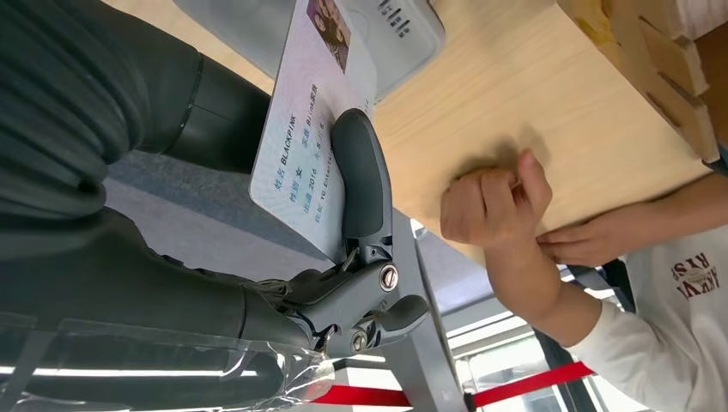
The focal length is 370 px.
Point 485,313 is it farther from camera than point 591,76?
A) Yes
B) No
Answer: A) Yes
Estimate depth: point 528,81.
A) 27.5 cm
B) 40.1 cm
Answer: A) 27.5 cm
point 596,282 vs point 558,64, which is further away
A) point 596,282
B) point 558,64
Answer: A) point 596,282
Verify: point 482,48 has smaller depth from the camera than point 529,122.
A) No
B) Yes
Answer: B) Yes
